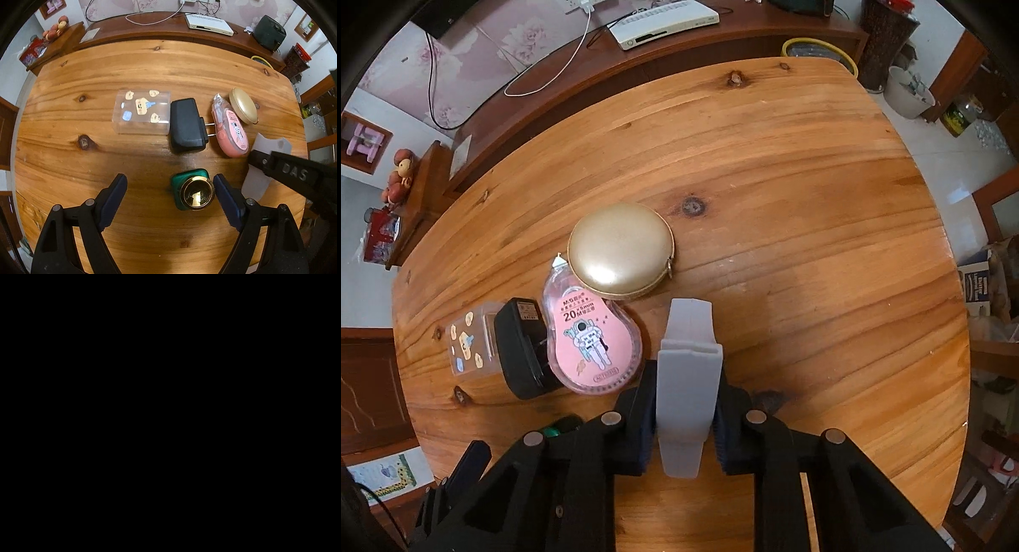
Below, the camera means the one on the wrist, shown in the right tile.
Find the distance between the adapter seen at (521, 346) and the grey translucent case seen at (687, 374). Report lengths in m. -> 0.103
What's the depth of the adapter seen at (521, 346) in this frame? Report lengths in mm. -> 124
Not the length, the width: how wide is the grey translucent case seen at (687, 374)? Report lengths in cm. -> 1.9
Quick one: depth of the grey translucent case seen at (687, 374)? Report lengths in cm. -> 7.7
